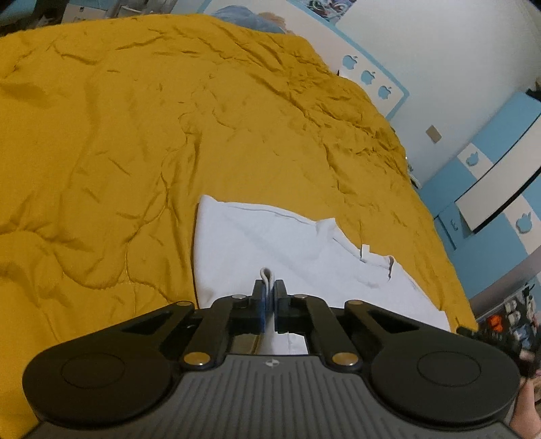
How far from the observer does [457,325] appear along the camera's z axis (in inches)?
18.74

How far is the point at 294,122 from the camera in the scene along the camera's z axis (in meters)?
0.64

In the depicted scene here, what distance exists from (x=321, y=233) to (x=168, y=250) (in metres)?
0.22

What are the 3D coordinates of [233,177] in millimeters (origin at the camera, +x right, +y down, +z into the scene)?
(-48, -62, 315)

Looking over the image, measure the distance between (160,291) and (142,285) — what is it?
0.050 ft

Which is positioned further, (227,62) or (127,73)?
(227,62)

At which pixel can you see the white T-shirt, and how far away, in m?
[270, 250], 0.272 m

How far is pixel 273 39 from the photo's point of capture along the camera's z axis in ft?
3.25

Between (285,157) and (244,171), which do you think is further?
(285,157)

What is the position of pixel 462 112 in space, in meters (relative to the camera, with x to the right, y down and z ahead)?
(1.659, -0.989, 1.552)

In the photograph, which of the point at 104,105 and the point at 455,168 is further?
the point at 455,168

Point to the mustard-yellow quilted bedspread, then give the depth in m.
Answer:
(135,134), 0.248 m

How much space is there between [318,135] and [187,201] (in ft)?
1.76

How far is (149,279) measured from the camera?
0.17 m

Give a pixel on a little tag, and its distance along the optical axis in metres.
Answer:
(364, 251), 0.396 metres

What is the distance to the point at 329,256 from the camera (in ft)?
1.09

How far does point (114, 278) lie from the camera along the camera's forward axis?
0.510 ft

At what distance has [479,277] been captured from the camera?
1.29m

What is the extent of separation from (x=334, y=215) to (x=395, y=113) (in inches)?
69.59

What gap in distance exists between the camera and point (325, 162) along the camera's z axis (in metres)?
0.56
